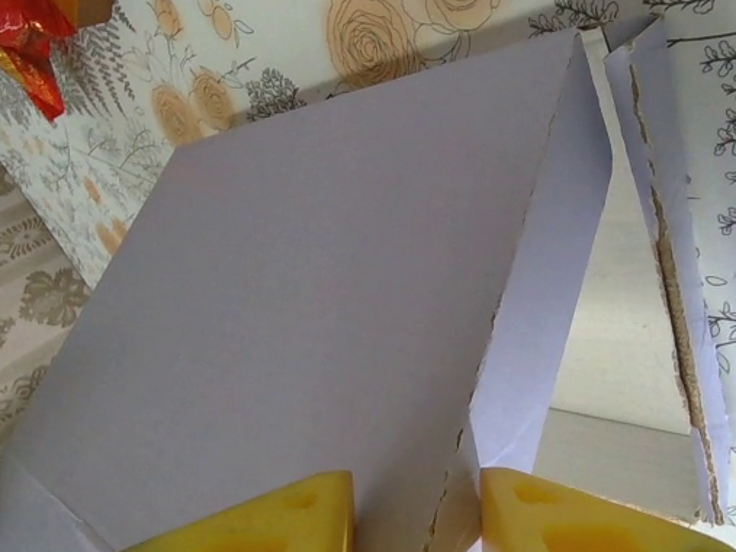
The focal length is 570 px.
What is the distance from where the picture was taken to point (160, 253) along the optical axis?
0.648 ft

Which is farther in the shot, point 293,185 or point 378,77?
point 378,77

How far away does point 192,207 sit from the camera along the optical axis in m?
0.200

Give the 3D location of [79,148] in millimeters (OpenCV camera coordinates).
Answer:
(-200, -88, 406)

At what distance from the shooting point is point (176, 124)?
0.299 metres

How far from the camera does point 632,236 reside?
0.158 meters

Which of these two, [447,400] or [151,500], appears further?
[151,500]

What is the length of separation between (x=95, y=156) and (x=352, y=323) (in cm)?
34.4

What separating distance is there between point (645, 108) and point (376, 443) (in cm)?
8.7

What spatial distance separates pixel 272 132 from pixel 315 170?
0.129 feet

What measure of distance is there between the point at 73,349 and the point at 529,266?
17.1 centimetres

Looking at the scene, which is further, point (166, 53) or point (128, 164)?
point (128, 164)

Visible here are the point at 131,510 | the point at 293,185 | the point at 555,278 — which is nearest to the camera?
the point at 555,278

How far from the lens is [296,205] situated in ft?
0.510

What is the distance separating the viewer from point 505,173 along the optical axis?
4.37 inches

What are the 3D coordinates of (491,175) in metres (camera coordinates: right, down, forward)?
(0.025, -0.020, 0.113)

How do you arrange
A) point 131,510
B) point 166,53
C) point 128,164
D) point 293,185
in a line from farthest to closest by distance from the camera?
point 128,164 → point 166,53 → point 293,185 → point 131,510

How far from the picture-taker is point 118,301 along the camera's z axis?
201 millimetres

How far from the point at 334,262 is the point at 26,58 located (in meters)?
0.264

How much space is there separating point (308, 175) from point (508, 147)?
64 millimetres

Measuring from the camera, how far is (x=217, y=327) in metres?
0.152

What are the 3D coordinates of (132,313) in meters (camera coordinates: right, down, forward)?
(-0.076, 0.012, 0.189)

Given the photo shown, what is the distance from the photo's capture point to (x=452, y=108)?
0.132 m
